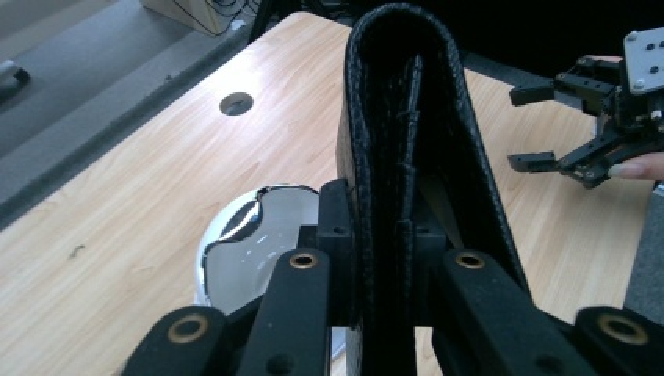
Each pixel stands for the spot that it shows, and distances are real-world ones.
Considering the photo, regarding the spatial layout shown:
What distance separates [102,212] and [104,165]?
7.6 centimetres

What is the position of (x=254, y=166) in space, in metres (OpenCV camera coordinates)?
(-0.099, -0.027, 0.432)

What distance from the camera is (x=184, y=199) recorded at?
41.1 centimetres

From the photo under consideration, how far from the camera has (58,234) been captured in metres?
0.39

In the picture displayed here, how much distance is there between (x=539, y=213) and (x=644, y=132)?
0.13 metres

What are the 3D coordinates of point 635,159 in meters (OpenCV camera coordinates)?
(0.251, -0.024, 0.280)

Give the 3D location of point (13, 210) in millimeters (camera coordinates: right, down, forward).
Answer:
(-1057, 74, 1118)

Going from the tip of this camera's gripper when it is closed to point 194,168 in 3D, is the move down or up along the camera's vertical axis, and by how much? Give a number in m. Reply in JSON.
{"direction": "up", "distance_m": 0.033}

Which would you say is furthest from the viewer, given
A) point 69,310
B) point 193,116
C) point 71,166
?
point 71,166

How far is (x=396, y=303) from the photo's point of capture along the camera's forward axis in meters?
0.08

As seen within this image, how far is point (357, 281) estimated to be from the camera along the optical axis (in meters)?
0.08

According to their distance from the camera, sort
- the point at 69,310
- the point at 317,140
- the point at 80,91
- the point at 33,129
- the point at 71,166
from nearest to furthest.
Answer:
1. the point at 69,310
2. the point at 317,140
3. the point at 71,166
4. the point at 33,129
5. the point at 80,91

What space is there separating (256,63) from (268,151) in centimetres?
18.8

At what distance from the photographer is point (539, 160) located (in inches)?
12.28

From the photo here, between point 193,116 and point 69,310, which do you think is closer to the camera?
point 69,310

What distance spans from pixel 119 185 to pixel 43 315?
0.16m

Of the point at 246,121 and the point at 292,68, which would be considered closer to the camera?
the point at 246,121

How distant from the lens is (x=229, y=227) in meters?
0.26

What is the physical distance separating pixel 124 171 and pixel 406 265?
1.524ft

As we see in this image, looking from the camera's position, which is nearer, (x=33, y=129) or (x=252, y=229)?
(x=252, y=229)

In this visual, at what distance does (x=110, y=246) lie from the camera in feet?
1.25

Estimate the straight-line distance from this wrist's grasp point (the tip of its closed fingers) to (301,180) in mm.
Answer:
308

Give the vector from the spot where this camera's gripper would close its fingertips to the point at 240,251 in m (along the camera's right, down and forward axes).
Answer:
(-0.079, 0.041, 0.144)

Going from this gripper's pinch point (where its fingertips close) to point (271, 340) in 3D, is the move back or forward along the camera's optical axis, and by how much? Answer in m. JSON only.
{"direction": "back", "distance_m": 0.061}

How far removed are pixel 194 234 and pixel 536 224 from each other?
38.0 centimetres

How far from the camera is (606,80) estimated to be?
312mm

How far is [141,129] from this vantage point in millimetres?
479
